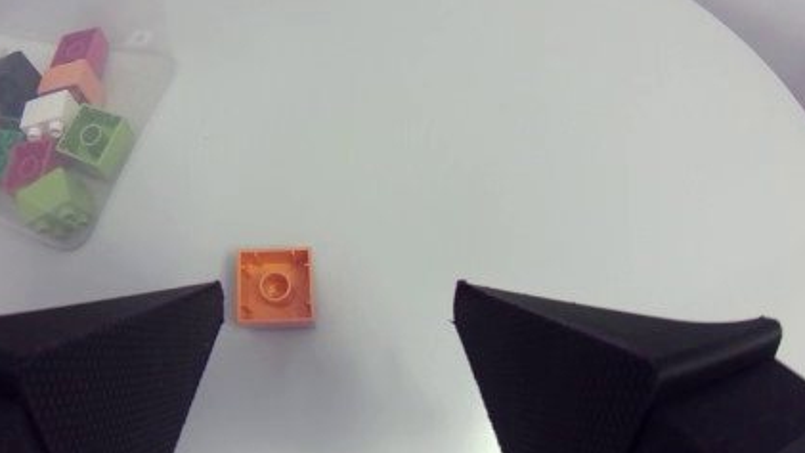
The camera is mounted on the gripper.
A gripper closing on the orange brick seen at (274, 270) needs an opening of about 3 centimeters.
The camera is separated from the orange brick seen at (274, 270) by 19 centimeters.
